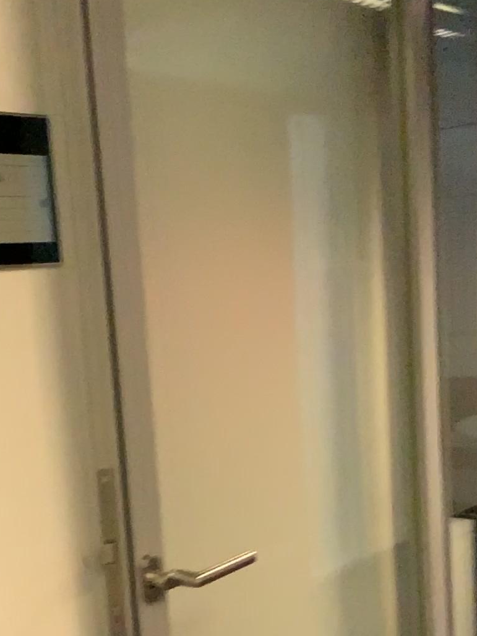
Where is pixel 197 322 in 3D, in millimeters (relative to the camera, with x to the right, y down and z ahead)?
(-71, 7, 1718)

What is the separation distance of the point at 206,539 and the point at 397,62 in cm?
97

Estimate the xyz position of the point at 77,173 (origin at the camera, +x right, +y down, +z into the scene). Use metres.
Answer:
(-0.22, -0.19, 1.34)

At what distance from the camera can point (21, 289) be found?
1422mm

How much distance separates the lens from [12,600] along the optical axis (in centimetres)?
140

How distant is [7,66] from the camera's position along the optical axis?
54.7 inches

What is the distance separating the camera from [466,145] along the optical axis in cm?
261

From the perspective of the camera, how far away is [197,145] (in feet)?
5.66

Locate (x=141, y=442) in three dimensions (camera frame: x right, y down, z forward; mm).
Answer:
(-146, 188, 1485)

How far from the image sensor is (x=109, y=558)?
1353mm

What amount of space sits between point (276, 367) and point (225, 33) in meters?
0.60

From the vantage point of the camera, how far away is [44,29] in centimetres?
135

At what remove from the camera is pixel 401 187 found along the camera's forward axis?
78.9 inches

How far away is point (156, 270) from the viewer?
164cm
